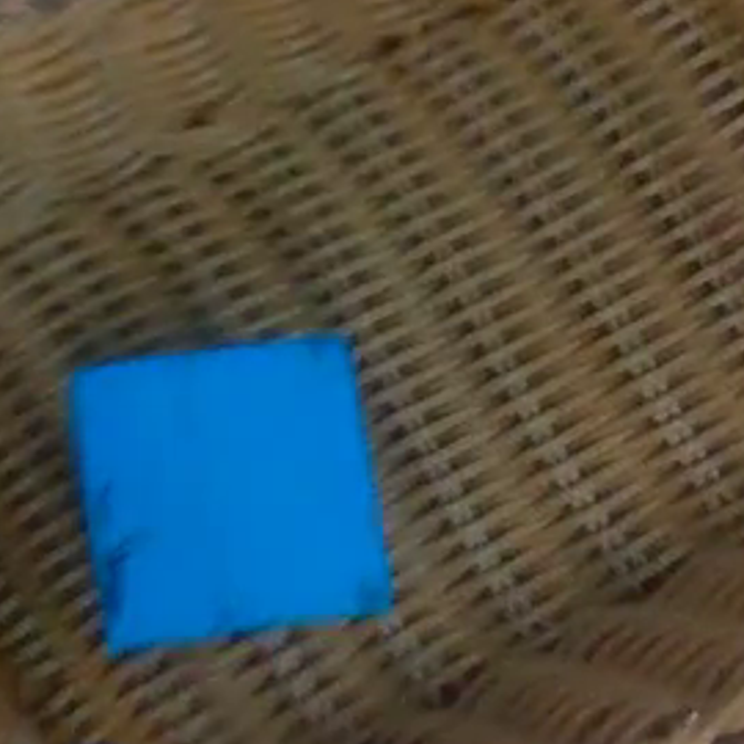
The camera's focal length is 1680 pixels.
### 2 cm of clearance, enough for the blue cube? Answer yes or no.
No

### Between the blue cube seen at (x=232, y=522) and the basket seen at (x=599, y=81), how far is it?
14.4 cm

